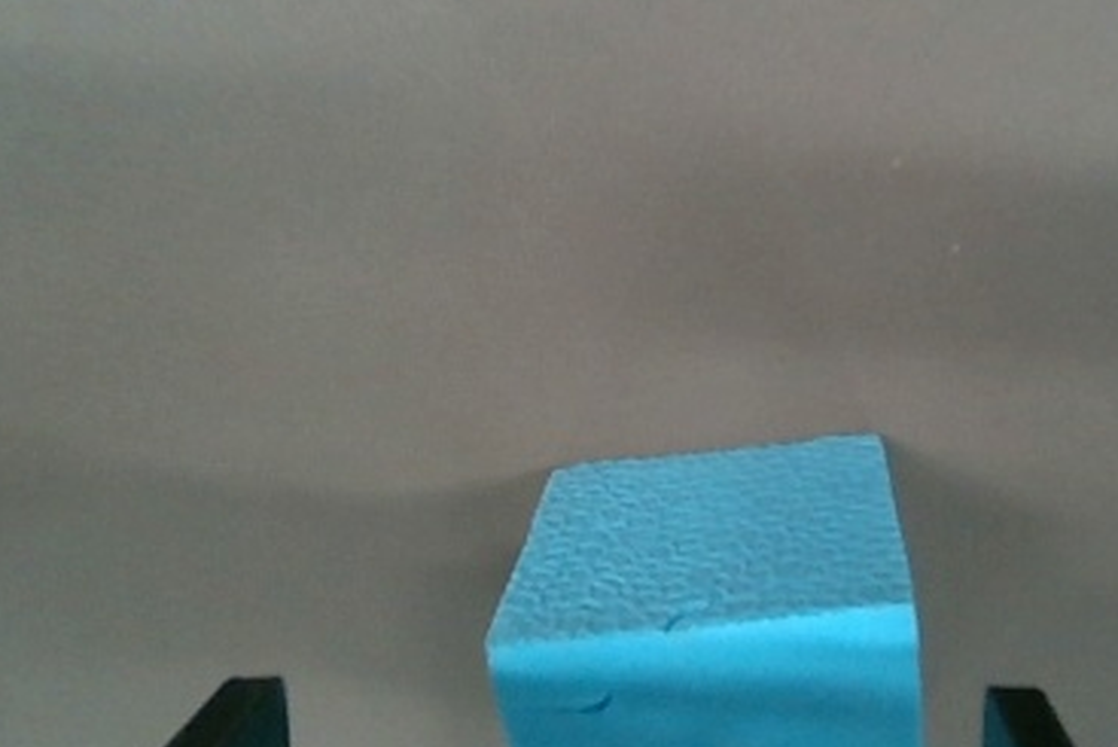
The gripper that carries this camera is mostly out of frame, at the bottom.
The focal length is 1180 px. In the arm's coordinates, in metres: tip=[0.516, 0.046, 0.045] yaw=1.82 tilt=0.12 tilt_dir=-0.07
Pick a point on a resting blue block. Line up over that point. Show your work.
Resting blue block: at (705, 629)
Going straight down, the gripper lands at: (645, 711)
Offset right in the image: about 0.010 m
Offset up in the image: about 0.017 m
Image right, in the arm's axes = (cos(yaw), sin(yaw)) = (cos(1.82), sin(1.82)) = (-0.247, 0.969)
Image up, in the arm's axes = (-sin(yaw), cos(yaw)) = (-0.969, -0.247)
Move = offset right * image right + offset up * image up = 0.010 * (-0.247, 0.969) + 0.017 * (-0.969, -0.247) = (-0.019, 0.005) m
New position = tip + move = (0.516, 0.046) + (-0.019, 0.005) = (0.497, 0.051) m
Distance to move = sqrt((-0.019)^2 + 0.005^2) = 0.01965 m
Lined up before moving (within 0.02 m)? 0.01965 < 0.02, so yes
